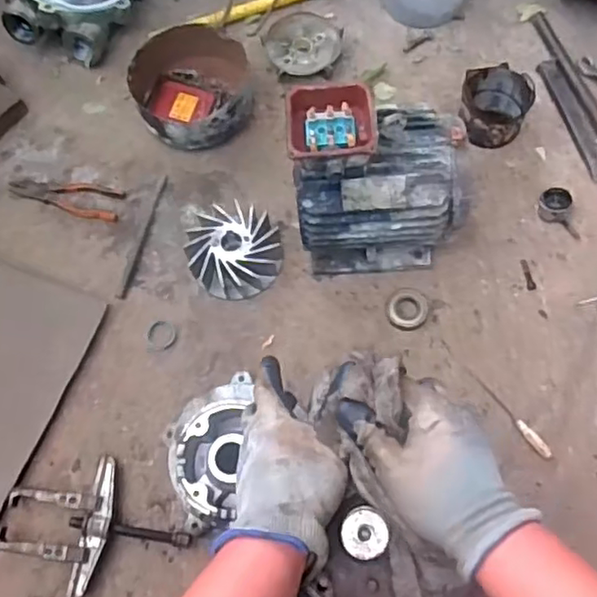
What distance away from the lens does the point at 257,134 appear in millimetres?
1011

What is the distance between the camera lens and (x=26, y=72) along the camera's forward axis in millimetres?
1053

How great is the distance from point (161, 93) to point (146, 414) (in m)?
0.53

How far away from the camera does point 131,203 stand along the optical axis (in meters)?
0.97

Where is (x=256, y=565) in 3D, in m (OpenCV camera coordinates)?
(-0.026, 0.166, 0.386)

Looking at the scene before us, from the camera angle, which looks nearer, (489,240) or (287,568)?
(287,568)

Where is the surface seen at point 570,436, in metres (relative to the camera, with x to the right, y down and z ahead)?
(0.350, 0.178, 0.797)

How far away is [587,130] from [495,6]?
298mm

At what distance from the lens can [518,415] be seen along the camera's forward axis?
0.81m

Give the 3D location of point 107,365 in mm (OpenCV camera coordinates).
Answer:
(-270, 94, 871)

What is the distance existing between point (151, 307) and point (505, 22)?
30.65 inches

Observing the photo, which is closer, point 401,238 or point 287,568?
point 287,568

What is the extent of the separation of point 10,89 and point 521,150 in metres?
0.84

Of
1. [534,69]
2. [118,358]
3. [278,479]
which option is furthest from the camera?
[534,69]

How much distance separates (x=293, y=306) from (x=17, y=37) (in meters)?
0.67

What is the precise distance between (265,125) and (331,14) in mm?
259

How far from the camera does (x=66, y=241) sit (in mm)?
952

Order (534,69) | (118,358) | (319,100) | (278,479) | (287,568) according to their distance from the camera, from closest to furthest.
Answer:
(287,568) → (278,479) → (319,100) → (118,358) → (534,69)

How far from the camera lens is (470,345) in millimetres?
862

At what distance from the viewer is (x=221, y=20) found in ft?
3.51

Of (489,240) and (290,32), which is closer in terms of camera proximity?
(489,240)

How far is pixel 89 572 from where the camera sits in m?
0.77

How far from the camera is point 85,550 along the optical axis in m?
0.77
